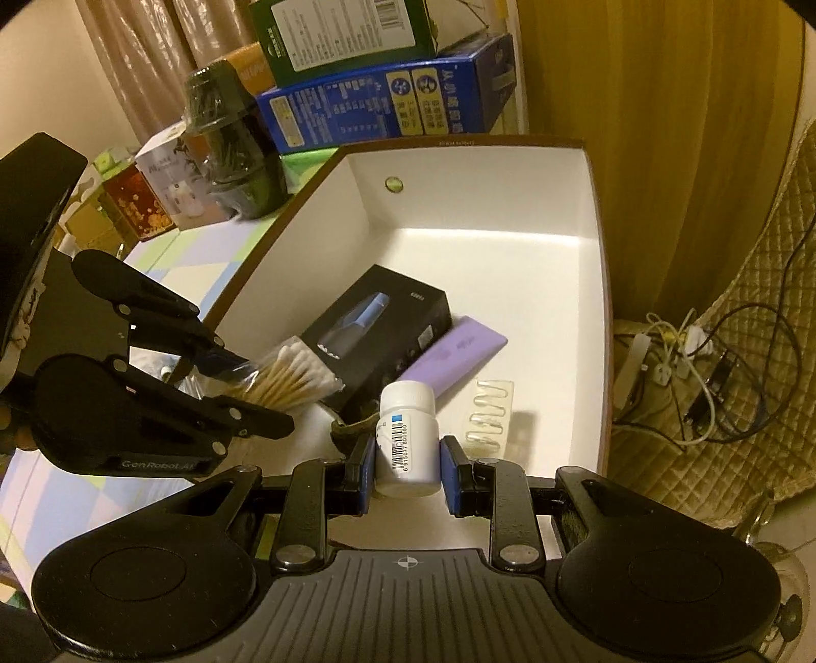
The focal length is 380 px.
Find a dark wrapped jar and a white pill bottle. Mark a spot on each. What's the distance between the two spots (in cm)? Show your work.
Dark wrapped jar: pixel (229, 137), depth ~ 42.4 cm
White pill bottle: pixel (408, 438), depth ~ 13.3 cm
Offset in the image plane ~ 40.8 cm
Depth offset = 42.4 - 13.3 = 29.1 cm
Straight-line distance = sqrt(offset in the image plane**2 + depth offset**2) = sqrt(40.8**2 + 29.1**2) = 50.1 cm
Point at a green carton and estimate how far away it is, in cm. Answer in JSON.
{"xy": [347, 30], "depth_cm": 27.8}
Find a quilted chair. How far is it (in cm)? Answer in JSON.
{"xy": [680, 473], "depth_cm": 47.6}
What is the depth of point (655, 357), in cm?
58.3
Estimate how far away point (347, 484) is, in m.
0.098
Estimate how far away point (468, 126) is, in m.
0.332
